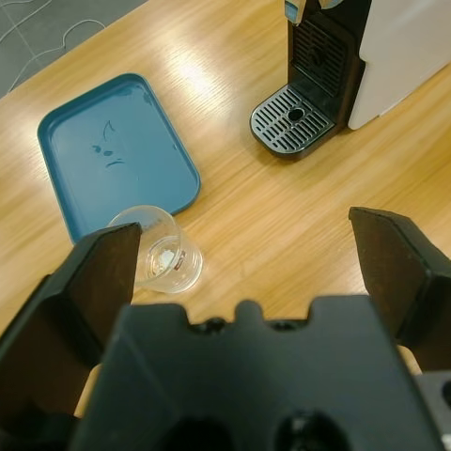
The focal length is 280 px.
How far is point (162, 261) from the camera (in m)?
0.32
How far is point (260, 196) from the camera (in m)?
0.33
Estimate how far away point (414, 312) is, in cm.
8.1
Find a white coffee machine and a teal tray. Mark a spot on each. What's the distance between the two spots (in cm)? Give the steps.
White coffee machine: at (391, 47), depth ≈ 24.2 cm
Teal tray: at (116, 151), depth ≈ 37.1 cm
Gap in the image plane ≈ 30.3 cm
Depth gap = 37.1 - 24.2 = 12.9 cm
Straight-line distance = √(gap in the image plane² + depth gap²) = √(30.3² + 12.9²) = 32.9 cm
